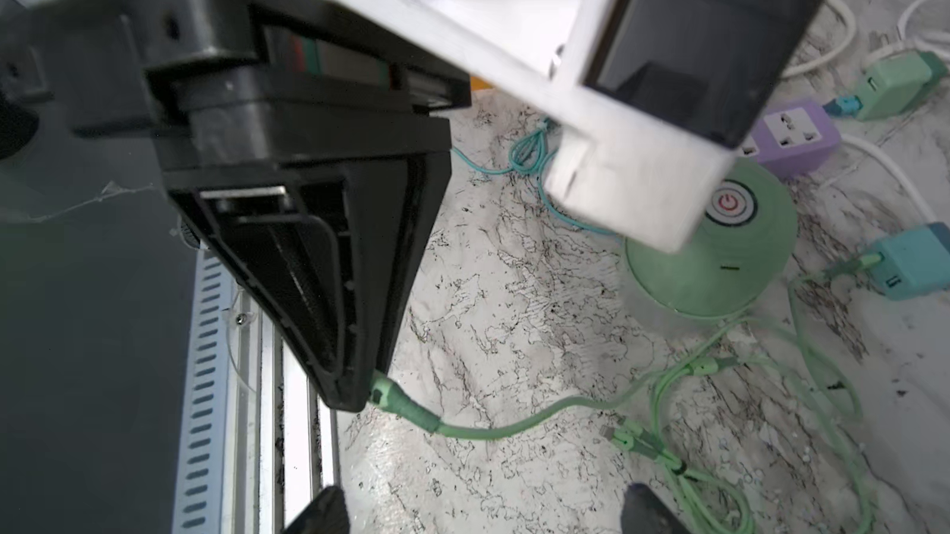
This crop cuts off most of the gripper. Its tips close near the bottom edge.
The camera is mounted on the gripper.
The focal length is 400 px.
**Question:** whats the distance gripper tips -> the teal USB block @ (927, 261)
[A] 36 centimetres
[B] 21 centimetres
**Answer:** [A]

